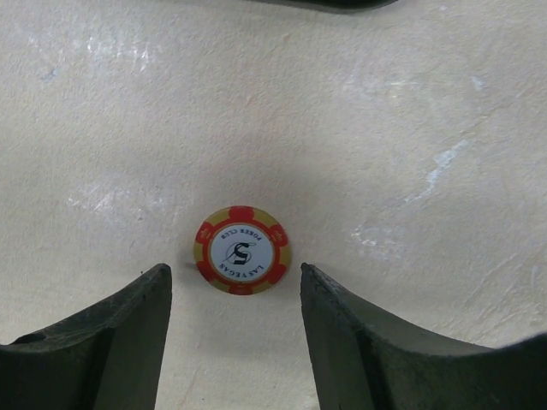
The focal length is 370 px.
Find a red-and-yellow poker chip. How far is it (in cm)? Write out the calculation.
Location: (242, 250)
Edge pixels: (193, 250), (290, 250)
Size in pixels = 290 − 193 = 97 px
Real size ≈ 4.0 cm
Depth = focal length × real size / size in pixels = 370 × 4.0 / 97 = 15.3 cm
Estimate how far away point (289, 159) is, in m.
0.143
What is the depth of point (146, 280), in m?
0.119
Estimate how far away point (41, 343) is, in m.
0.067
